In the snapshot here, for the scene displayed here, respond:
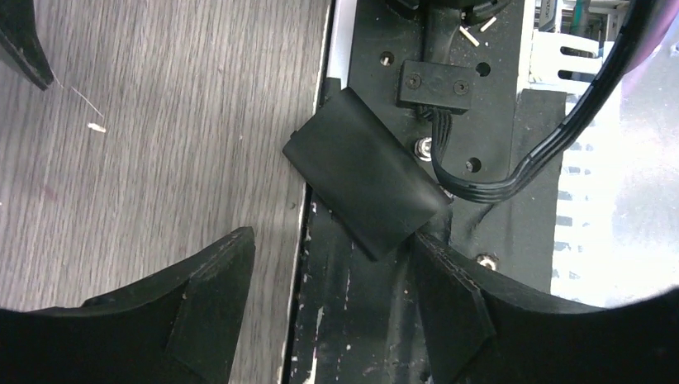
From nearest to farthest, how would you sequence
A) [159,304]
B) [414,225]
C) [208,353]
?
[159,304] → [208,353] → [414,225]

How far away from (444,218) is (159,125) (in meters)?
0.13

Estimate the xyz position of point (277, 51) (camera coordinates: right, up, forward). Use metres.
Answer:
(-0.028, 0.063, 0.159)

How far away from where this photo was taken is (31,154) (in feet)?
0.51

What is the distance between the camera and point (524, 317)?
0.06 m

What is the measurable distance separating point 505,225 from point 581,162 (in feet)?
0.14

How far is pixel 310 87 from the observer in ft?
0.52

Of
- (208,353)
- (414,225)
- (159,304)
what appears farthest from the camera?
(414,225)

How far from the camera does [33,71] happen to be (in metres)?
0.12

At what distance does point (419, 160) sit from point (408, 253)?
0.130ft

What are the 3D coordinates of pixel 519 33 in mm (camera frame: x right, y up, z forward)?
(76, 67, 150)

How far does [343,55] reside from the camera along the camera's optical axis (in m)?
0.16

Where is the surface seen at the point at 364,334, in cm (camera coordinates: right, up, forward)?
(1.1, -6.1, 15.0)

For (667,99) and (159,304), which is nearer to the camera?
(159,304)

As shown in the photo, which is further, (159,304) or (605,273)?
(605,273)

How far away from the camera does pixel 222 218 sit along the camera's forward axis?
155 mm

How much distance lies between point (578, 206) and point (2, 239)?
9.86 inches

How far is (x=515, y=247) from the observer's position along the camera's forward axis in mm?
149

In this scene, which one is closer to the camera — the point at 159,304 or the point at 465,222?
the point at 159,304

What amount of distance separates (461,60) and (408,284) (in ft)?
0.32

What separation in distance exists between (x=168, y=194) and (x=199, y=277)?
0.252 feet

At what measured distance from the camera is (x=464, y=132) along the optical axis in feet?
0.48

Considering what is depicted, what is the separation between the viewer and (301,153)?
0.15 m
